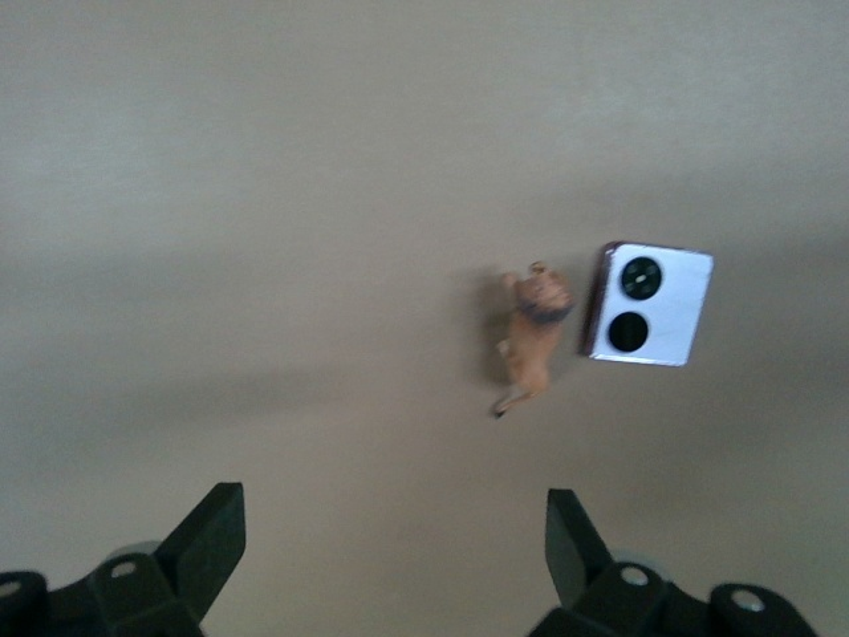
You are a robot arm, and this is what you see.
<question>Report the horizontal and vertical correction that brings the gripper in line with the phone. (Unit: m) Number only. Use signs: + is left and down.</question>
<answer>[-0.163, -0.068]</answer>
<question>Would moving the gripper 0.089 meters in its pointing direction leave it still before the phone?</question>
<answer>yes</answer>
